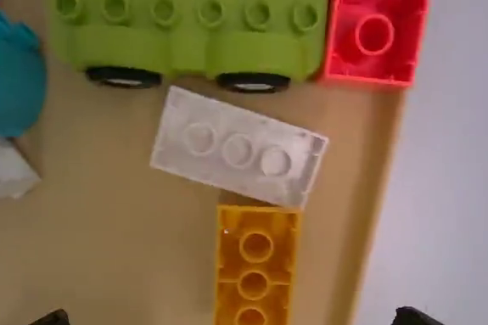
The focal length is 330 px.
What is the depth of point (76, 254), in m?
0.156
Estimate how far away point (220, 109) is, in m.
0.127
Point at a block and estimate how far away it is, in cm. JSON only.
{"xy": [257, 237], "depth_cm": 13.5}
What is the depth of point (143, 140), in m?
0.144
